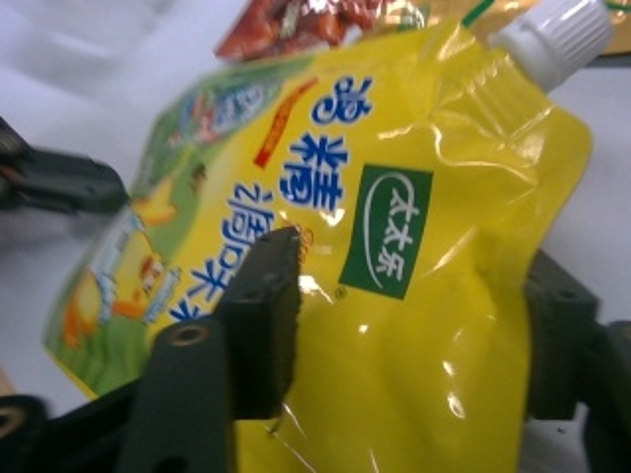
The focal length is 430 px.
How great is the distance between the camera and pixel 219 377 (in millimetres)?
62

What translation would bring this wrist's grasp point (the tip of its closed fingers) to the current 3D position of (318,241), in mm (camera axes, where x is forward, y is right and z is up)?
(6, -17, 5)

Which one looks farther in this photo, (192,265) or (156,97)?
(156,97)

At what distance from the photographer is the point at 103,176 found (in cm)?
19.3

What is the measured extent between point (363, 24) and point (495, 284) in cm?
14.2

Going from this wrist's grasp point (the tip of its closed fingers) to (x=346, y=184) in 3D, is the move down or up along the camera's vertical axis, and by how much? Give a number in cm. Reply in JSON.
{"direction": "up", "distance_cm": 2.1}

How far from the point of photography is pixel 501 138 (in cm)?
10.5

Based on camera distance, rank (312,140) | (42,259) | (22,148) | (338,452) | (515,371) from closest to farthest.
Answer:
(515,371), (338,452), (312,140), (22,148), (42,259)

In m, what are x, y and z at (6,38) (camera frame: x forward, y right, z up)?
(0.349, -0.236, 0.153)

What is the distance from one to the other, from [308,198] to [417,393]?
0.06 m

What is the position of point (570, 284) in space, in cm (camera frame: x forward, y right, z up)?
(7.1, 4.4, -0.8)

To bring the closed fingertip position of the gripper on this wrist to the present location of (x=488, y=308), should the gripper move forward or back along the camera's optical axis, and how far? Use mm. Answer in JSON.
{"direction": "back", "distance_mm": 34}

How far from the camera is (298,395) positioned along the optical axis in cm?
9.1

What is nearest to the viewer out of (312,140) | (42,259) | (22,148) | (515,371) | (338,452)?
(515,371)

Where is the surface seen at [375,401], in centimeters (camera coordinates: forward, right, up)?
(10.2, 1.5, -4.0)

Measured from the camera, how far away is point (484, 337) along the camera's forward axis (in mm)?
75

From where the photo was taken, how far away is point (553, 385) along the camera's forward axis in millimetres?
71

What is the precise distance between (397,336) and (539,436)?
0.04 m

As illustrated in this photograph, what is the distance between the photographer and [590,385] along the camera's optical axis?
67mm

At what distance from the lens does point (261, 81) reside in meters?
0.15

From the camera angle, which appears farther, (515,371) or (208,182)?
(208,182)

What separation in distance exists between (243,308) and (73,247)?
0.17 metres

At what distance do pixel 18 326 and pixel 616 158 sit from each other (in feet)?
0.81

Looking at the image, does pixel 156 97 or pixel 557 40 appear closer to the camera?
pixel 557 40

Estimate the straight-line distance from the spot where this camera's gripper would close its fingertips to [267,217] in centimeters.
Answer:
4.0

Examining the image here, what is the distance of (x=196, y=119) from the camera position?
0.17 m
